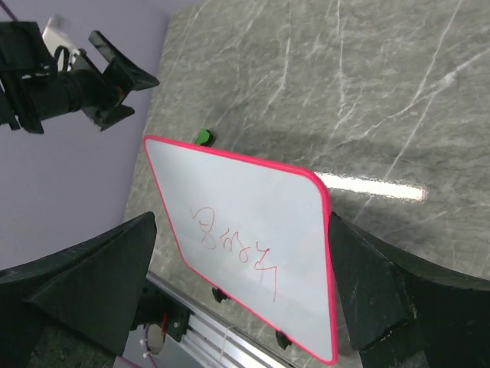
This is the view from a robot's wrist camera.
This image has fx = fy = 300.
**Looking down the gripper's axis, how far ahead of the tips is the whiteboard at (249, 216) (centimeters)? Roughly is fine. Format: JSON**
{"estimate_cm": 12}

